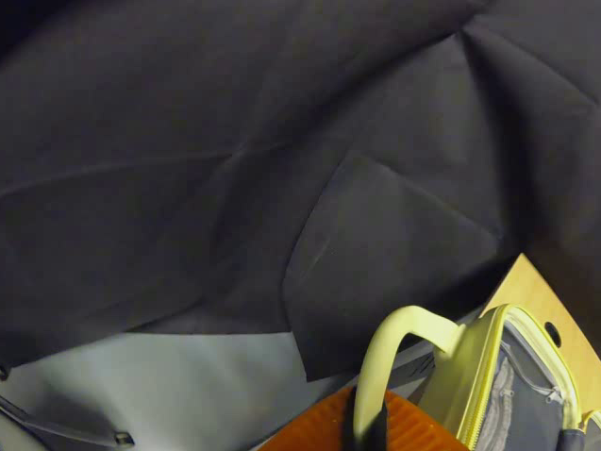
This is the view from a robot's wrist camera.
[request] what depth is the grey floor at 169,395 at
Give it in inches.
[reply] ~28.9 inches.
[request] What's the 3D distance the wooden table at 528,291 to the grey floor at 169,395 in inches?
[reply] ~39.8 inches.
[request] How far is the wooden table at 528,291 from where the picture was taken in inches?
[reply] ~16.8 inches.
[request] More than 40 inches between the camera and pixel 360,109? Yes or no?
[reply] No.
[request] i need the depth for pixel 332,130
Give it in inches.
[reply] ~19.8 inches.
[request] How far back is pixel 442,158 relative to pixel 307,50, as seen by the camera in inches?
[reply] ~7.1 inches.
